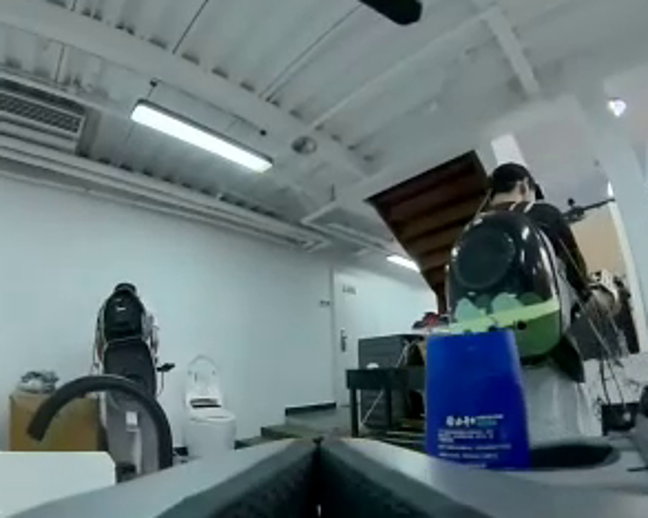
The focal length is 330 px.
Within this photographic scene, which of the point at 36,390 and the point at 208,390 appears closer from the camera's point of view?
the point at 36,390

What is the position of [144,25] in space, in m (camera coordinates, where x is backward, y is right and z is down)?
(-1.723, -1.107, -1.490)

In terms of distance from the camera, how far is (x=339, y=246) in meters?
4.97

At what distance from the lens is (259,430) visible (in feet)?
11.36

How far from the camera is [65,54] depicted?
5.760 ft

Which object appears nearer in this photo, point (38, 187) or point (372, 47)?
point (372, 47)

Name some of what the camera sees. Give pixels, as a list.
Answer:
- bottle (476, 401)

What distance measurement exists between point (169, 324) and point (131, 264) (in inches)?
27.27

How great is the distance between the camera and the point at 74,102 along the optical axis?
2.12 meters

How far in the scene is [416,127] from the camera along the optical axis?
283.5 centimetres

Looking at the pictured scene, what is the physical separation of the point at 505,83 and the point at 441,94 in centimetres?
51.8

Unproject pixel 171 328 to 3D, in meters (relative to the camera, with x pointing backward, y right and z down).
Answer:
(-3.075, -1.515, 0.681)

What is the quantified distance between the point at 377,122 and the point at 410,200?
45.21 inches

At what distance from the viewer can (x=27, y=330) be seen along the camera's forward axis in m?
2.17

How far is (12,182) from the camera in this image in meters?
2.28

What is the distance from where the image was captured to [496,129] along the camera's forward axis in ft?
8.11

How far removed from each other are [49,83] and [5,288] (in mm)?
1680
